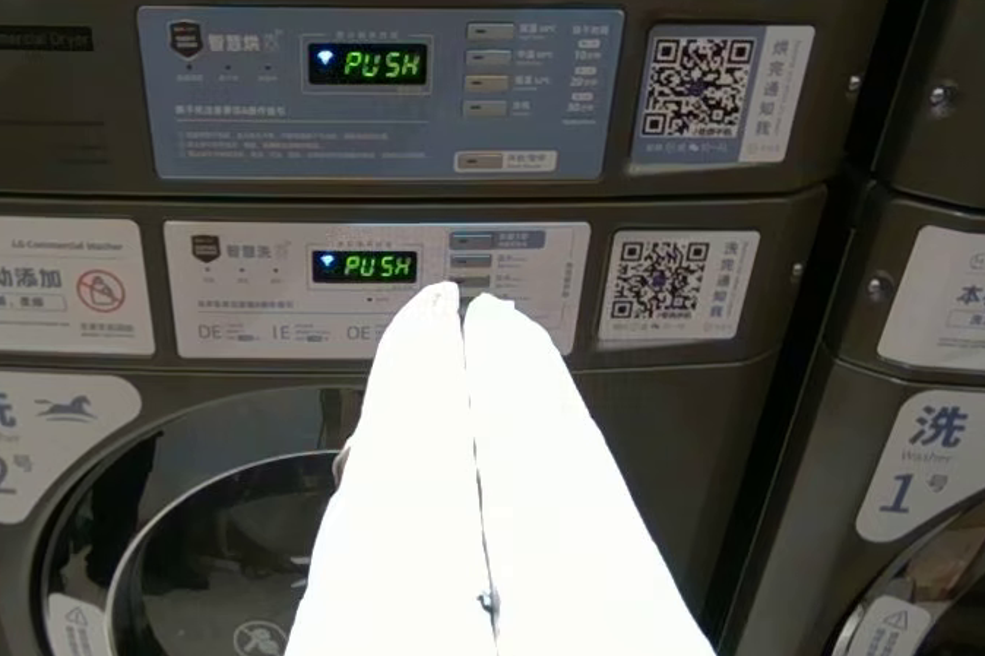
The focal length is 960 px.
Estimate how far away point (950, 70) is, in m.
0.590
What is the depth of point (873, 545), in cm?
78.5
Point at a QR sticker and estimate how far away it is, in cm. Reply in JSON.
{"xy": [694, 81], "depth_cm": 58.6}
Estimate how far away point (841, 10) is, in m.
0.569
